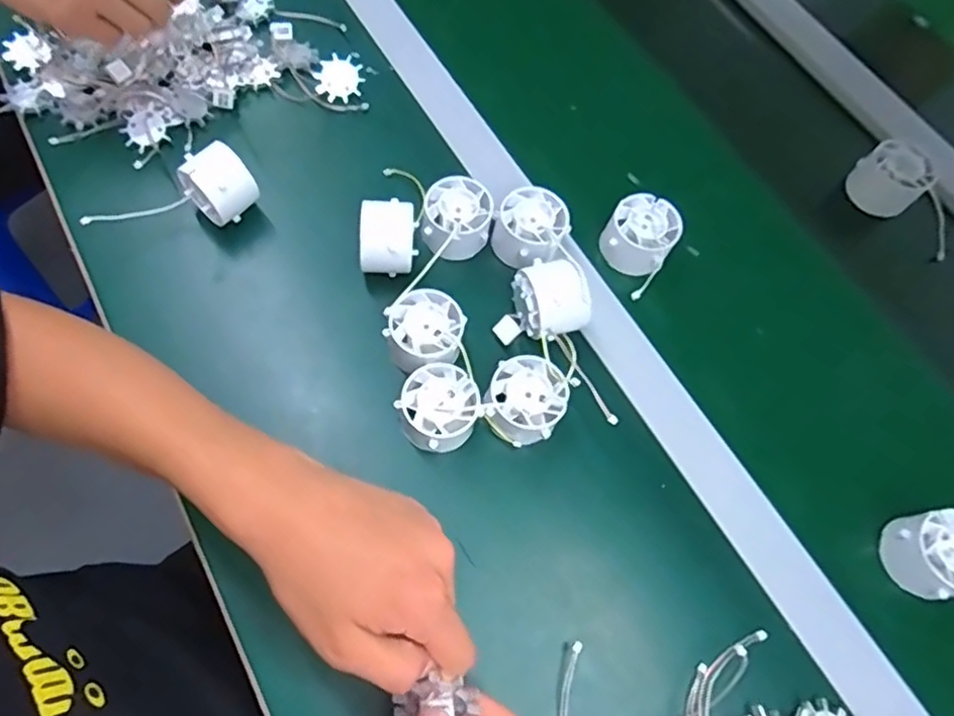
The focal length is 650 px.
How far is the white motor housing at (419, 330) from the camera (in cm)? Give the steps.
Edge pixels: (405, 290), (405, 373)
Physical span ≈ 5.8 cm
Span in pixels = 373 − 290 = 83 px
Distance from the camera = focal length × physical span ÷ span in pixels = 650 × 5.8 ÷ 83 = 45.4 cm
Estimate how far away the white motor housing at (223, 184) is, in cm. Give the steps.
Edge pixels: (186, 155), (241, 217)
Physical span ≈ 6.1 cm
Span in pixels = √((241 − 186)² + (217 − 155)²) = 83 px
Distance from the camera = focal length × physical span ÷ span in pixels = 650 × 6.1 ÷ 83 = 47.8 cm
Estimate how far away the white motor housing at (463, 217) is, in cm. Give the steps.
Edge pixels: (456, 175), (456, 261)
Physical span ≈ 6.4 cm
Span in pixels = 261 − 175 = 86 px
Distance from the camera = focal length × physical span ÷ span in pixels = 650 × 6.4 ÷ 86 = 48.4 cm
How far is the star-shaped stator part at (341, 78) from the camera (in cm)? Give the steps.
Edge pixels: (315, 79), (365, 79)
Physical span ≈ 4.2 cm
Span in pixels = 365 − 315 = 50 px
Distance from the camera = focal length × physical span ÷ span in pixels = 650 × 4.2 ÷ 50 = 54.6 cm
